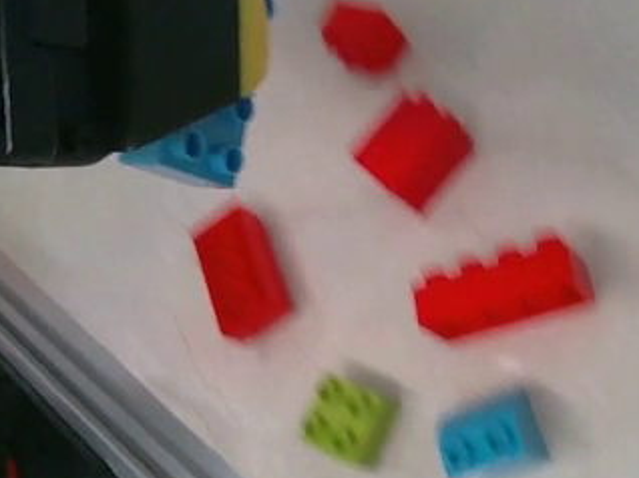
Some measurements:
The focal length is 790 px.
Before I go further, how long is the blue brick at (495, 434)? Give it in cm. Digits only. 3.9
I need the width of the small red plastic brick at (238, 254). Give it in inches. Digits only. 1.4
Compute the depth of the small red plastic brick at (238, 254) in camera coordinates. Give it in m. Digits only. 0.386
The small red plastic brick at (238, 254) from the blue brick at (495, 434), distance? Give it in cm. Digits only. 16.1
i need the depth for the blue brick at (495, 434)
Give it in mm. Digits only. 285
